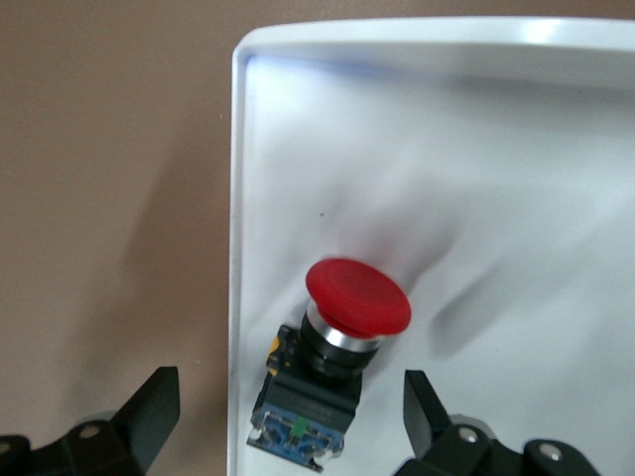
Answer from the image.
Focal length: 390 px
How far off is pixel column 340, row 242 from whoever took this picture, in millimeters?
179 millimeters
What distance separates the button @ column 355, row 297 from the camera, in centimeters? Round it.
15 centimeters
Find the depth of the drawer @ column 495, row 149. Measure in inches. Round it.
6 inches
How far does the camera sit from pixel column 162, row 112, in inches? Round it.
11 inches
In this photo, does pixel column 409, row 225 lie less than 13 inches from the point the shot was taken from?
Yes
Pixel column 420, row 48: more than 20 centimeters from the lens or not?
No
